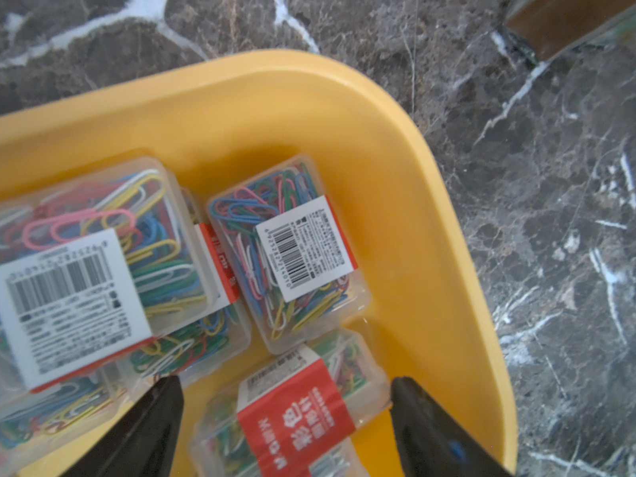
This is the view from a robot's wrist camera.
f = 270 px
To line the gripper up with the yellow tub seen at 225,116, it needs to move 2 centimetres left.
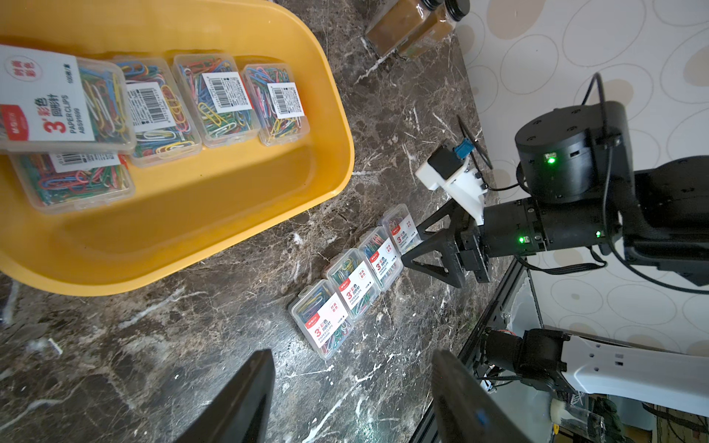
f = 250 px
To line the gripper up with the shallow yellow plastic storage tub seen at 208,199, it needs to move 13 centimetres left.
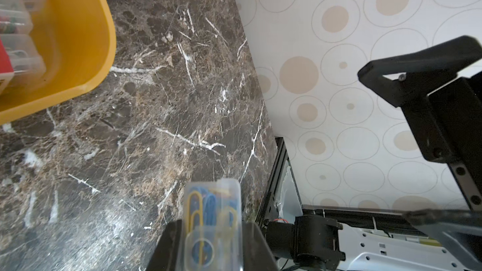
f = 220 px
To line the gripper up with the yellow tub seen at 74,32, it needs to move 11 centimetres left.
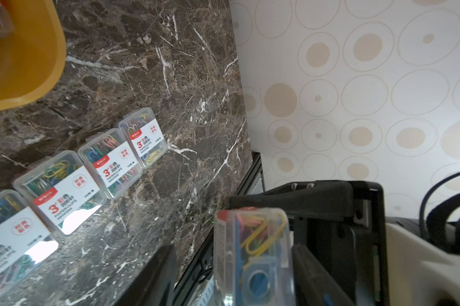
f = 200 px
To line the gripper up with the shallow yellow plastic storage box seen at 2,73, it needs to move 20 centimetres left.
